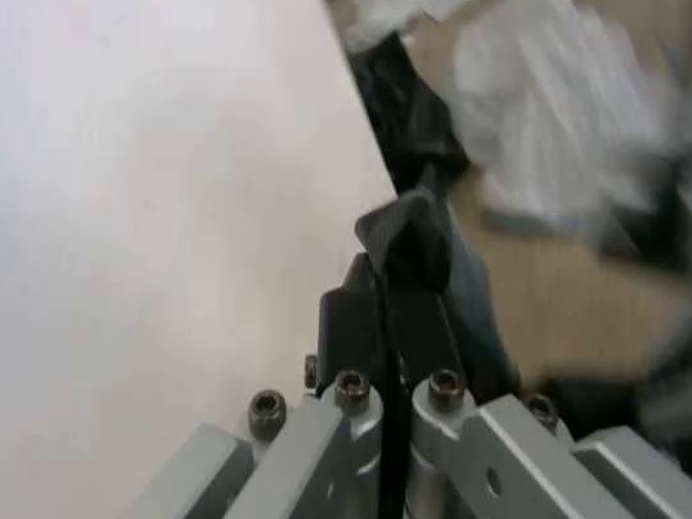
Taking depth into account, the spot at <78, 437> and the spot at <550, 136> are 635 mm apart.
Of the spot at <550, 136> and the spot at <78, 437>, the lower depth value goes to the spot at <78, 437>.
From where the picture was taken, the spot at <26, 229> is about 292 mm away.
